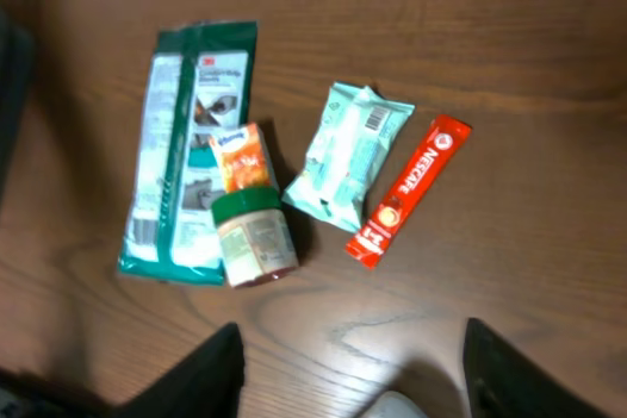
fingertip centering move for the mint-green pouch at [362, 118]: 13 millimetres to the right / 2 millimetres up
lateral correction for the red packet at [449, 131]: 91 millimetres to the right
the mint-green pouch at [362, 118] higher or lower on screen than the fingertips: higher
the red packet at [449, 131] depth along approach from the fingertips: 276 millimetres
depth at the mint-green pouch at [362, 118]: 358 millimetres
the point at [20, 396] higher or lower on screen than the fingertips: lower
